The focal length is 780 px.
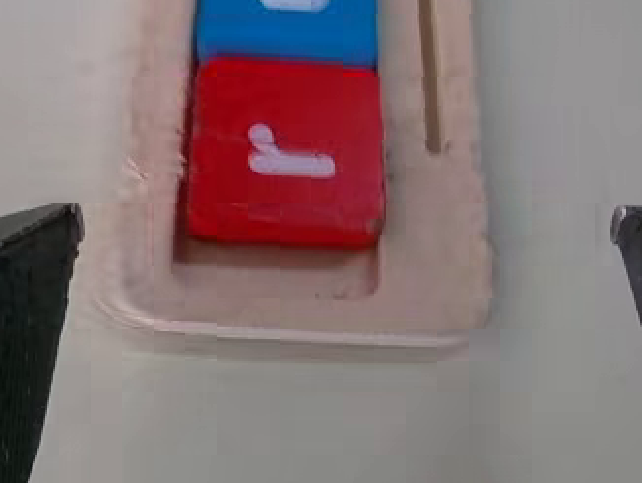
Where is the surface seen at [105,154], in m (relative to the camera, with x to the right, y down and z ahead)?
(-0.036, -0.015, 0.128)

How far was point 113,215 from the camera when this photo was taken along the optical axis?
0.123 meters

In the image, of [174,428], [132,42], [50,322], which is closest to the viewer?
[50,322]

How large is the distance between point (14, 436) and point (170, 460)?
0.040 metres

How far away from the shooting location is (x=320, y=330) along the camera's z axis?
0.120 meters

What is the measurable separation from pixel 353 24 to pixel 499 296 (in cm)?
5.2

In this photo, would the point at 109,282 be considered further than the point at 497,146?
No

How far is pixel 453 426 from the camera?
12.3cm

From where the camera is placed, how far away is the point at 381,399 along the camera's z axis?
12.2cm

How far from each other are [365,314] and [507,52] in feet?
0.205

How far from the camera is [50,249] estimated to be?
3.47 inches

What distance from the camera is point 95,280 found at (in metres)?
0.121

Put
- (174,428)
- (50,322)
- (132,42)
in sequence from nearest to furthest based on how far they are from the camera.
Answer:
1. (50,322)
2. (174,428)
3. (132,42)

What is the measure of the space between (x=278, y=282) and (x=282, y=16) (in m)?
0.046

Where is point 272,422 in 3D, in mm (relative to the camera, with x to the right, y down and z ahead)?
(-7, 27, 118)

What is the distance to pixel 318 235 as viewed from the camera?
0.392 ft

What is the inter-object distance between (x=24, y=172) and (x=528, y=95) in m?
0.092

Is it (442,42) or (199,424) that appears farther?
(442,42)

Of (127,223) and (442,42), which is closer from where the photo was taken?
(127,223)

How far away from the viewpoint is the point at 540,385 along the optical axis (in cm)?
12.8

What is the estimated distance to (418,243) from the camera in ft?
0.414

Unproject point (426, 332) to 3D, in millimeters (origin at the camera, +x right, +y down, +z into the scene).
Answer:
(16, 14, 122)

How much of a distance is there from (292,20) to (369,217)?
1.48 inches
